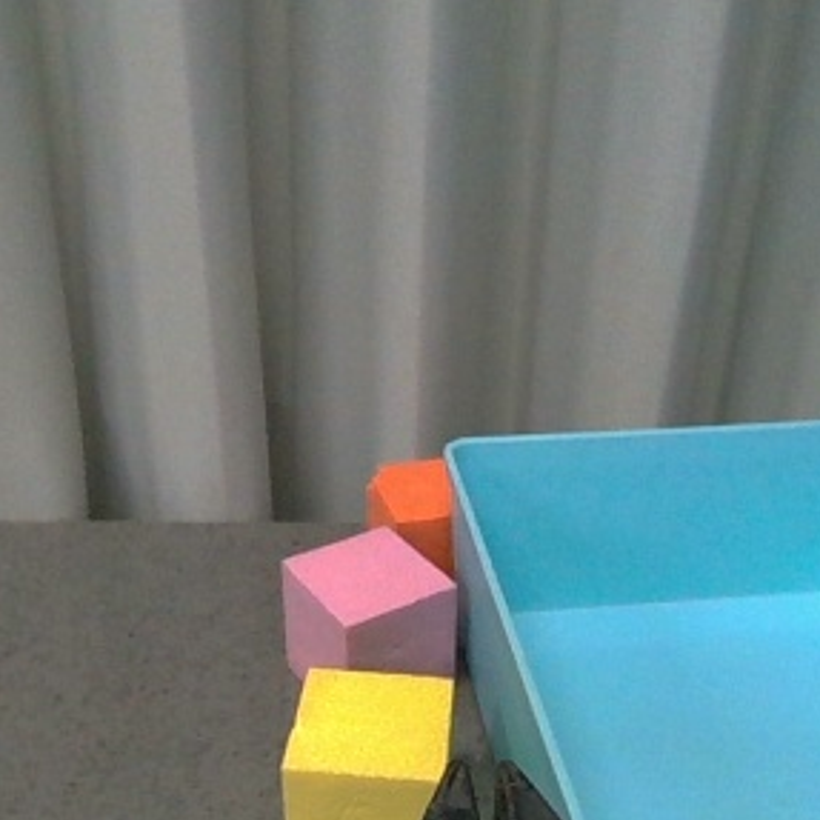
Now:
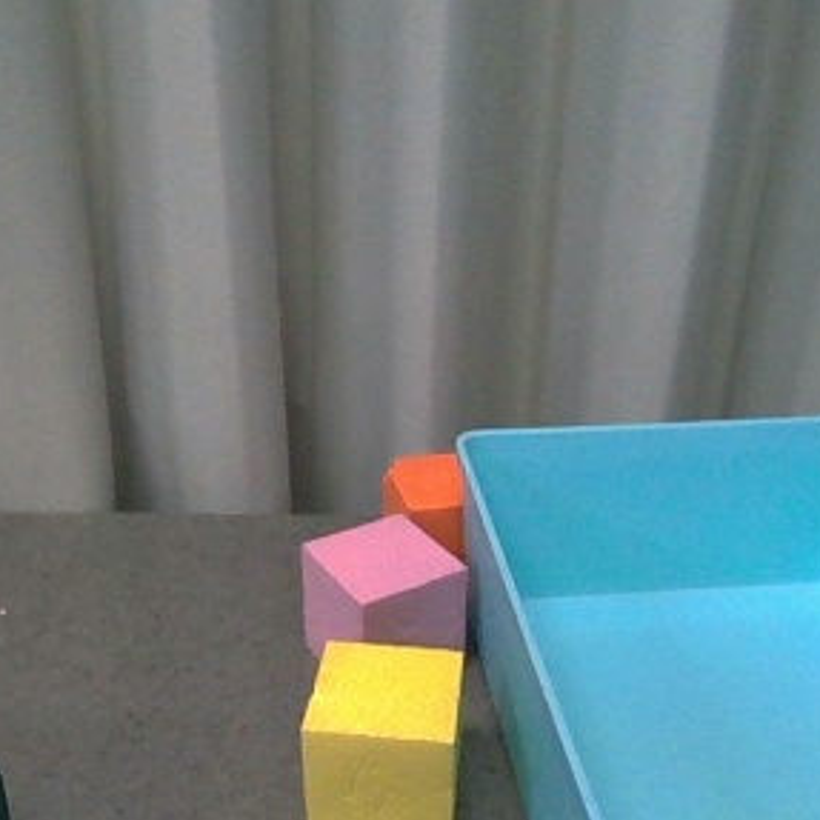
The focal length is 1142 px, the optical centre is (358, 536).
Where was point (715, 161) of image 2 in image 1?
[714, 150]
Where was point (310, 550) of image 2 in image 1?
[291, 566]
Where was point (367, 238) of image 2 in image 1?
[348, 232]
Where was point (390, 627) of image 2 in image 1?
[375, 649]
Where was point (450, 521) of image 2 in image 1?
[437, 533]
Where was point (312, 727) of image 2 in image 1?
[294, 764]
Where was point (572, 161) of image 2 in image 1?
[563, 150]
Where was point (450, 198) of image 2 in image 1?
[435, 190]
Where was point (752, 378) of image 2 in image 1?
[751, 375]
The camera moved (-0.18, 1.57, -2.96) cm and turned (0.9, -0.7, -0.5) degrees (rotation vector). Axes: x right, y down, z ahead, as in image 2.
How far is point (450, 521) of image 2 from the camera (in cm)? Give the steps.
In image 1: (437, 533)
Lens distortion: small
With the camera's turn undone = (437, 533) rotated by (-0.9, 0.7, 0.5) degrees = (451, 552)
Parallax in y = 552 − 521 = 31 px
Pixels from centre = 552 − 536 = 16 px
Depth = (focal length × move down − pixels from centre × move ahead) ÷ parallax = (1142 × 1.57 − 16 × (-2.96)) ÷ 31 = (1792.94 − (-47.36)) ÷ 31 = 1840.3 ÷ 31 = 59.4 cm
